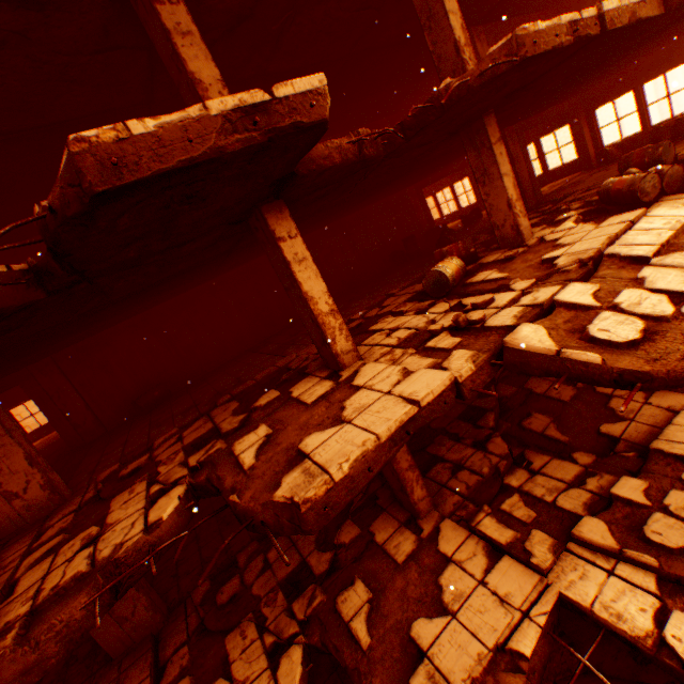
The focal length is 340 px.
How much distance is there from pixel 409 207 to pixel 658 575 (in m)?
14.6

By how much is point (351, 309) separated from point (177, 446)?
589 cm

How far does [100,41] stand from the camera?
479 centimetres

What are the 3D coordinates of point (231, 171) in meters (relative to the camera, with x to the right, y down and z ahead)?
(-0.98, -1.52, 3.04)

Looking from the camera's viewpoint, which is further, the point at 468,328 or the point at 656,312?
the point at 468,328

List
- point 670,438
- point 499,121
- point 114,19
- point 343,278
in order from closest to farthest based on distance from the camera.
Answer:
point 114,19, point 670,438, point 499,121, point 343,278

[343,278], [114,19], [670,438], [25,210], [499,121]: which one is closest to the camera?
[114,19]

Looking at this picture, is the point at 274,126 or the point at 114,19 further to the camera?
the point at 114,19

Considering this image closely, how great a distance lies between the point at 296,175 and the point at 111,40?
12.0ft

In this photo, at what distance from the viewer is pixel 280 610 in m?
5.66

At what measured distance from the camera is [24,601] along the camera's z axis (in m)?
3.49

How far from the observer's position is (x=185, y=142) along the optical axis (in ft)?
7.92

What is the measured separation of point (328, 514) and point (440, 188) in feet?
68.1

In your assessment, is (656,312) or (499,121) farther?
(499,121)

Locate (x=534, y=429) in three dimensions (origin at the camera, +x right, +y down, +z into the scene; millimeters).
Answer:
(4041, 1825, 7164)

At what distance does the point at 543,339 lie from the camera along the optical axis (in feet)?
11.7

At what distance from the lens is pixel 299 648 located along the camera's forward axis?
5.01 m

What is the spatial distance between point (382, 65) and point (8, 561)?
13.3m

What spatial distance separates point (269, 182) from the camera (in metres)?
3.89

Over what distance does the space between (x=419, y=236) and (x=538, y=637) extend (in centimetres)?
1458

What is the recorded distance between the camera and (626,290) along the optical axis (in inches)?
153

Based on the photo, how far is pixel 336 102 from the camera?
10641 millimetres

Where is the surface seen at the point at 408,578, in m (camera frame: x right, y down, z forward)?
(1.02, 3.61, 5.21)
